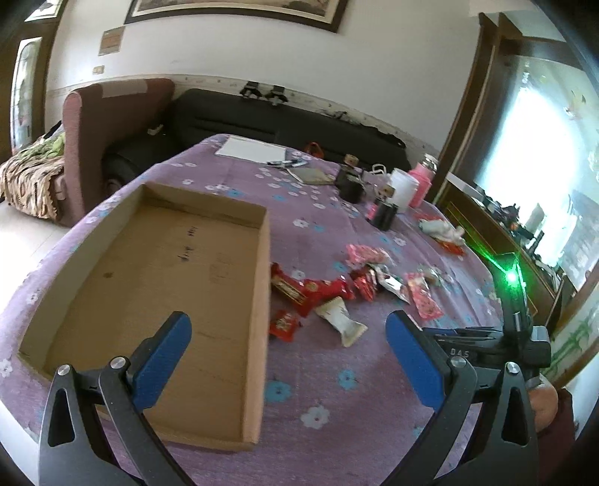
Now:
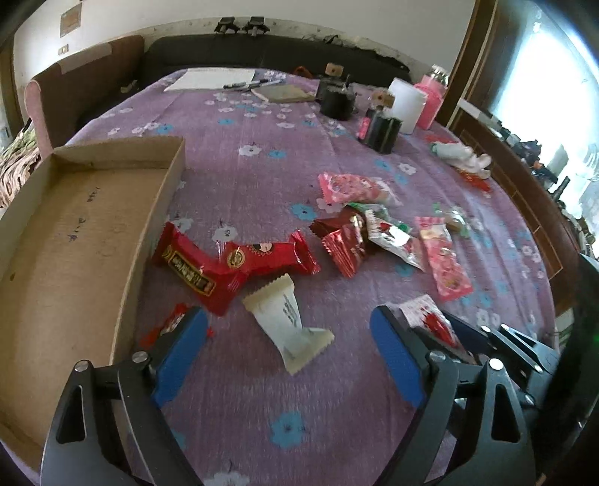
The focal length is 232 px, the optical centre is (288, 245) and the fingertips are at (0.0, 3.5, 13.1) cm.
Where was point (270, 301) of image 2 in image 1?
[332, 309]
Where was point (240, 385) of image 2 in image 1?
[319, 353]
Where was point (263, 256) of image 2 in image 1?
[326, 286]
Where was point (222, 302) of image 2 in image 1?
[305, 310]
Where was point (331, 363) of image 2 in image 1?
[364, 345]
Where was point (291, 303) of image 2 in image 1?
[344, 309]
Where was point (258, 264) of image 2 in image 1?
[324, 290]
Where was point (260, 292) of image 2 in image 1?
[326, 305]
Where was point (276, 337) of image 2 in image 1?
[338, 325]
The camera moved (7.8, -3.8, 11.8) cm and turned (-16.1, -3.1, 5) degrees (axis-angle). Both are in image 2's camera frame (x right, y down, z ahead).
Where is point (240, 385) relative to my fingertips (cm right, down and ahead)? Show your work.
Same point in image 1: (319, 353)
Lens distortion: significant, but it mostly cancels in the depth
Corrected for the turn = (319, 353) rotated by (16.1, 3.1, -5) degrees = (335, 279)
Disparity in y = 279 - 385 = -106 px
Pixels from centre = 279 - 245 = 34 px
Depth = (focal length · move down - pixels from centre · move ahead) / disparity = (232 · (-3.8) - 34 · 11.8) / (-106) = (-881.6 - 401.2) / (-106) = -1282.8 / (-106) = 12.1 cm
Right of the camera ≈ -3.0 cm
Down from the camera ≈ 8.6 cm
From the fingertips = (right, down, depth) - fingertips = (-3.0, 8.6, 12.1) - (0.0, 3.5, 13.1) = (-3.0, 5.1, -1.0) cm
Would the fingertips close on that exact spot? no
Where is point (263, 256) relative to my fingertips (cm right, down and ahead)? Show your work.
Same point in image 1: (326, 286)
Lens distortion: small
Corrected for the turn = (326, 286) rotated by (16.1, 3.1, -5) degrees = (339, 216)
Disparity in x = 339 - 263 = 76 px
Pixels from centre = 339 - 288 = 51 px
Depth = (focal length · move right - pixels from centre · move ahead) / disparity = (232 · 7.8 - 51 · 11.8) / 76 = (1809.6 - 601.8) / 76 = 1207.8 / 76 = 15.9 cm
Right of the camera = (x - centre x) · depth / focal length = (263 - 288) · 15.9 / 232 = -1.7 cm
Down from the camera = (y - centre y) · depth / focal length = (256 - 245) · 15.9 / 232 = 0.8 cm
From the fingertips = (right, down, depth) - fingertips = (-1.7, 0.8, 15.9) - (0.0, 3.5, 13.1) = (-1.7, -2.7, 2.8) cm
Would the fingertips close on that exact spot? no
